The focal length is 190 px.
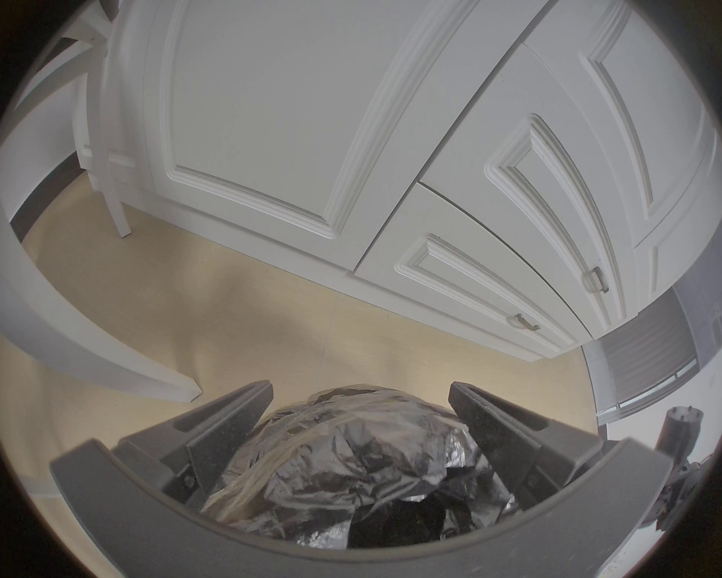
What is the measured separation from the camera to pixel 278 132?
0.538ft

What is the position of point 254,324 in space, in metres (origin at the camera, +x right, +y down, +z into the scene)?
(-0.174, 0.058, 0.294)

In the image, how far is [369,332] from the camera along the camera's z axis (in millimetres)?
378

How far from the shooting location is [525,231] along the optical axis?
0.673 feet

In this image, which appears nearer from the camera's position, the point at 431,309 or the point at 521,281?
the point at 521,281

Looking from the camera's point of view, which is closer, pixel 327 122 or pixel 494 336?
pixel 327 122

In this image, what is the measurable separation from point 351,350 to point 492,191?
0.321 m

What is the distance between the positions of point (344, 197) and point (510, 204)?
202 millimetres

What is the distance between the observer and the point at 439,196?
0.200 meters

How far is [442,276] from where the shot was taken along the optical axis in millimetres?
303

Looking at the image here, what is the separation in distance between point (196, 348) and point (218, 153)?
0.276 metres

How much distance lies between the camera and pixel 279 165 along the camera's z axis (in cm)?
19.5

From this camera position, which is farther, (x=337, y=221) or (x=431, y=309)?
(x=431, y=309)

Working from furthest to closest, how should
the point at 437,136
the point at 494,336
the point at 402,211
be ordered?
the point at 494,336 → the point at 402,211 → the point at 437,136

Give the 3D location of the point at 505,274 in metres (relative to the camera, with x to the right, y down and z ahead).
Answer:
(0.236, -0.023, 0.271)

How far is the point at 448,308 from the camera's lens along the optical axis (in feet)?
1.203

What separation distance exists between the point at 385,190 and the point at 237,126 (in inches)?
7.51

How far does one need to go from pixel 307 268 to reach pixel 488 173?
1.006 feet

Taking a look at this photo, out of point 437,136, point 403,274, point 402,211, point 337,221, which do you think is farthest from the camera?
point 403,274

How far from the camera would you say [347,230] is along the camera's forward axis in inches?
10.21

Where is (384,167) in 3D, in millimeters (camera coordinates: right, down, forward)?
(25, -129, 186)

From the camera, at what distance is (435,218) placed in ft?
0.734

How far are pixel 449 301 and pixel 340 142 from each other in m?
0.312
